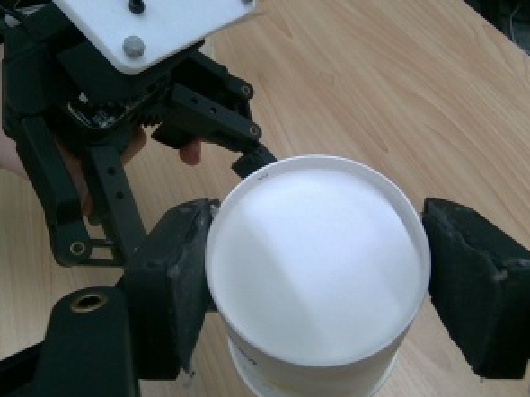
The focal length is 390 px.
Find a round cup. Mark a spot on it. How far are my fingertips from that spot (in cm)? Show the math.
Where the fingertips would meet: pixel (315, 229), depth ≈ 11.2 cm
Round cup: pixel (318, 257), depth ≈ 8.9 cm
Ahead = object depth − fingertip depth = 8.9 − 11.2 = -2.3 cm
Right of the fingertips ≈ -0.1 cm
Down from the fingertips ≈ 0.5 cm
Straight-line distance = √(ahead² + right² + down²) = √((-2.3)² + (-0.1)² + 0.5²) = 2.4 cm
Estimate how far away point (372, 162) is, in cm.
33.1
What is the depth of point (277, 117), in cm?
36.2
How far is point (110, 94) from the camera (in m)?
0.15
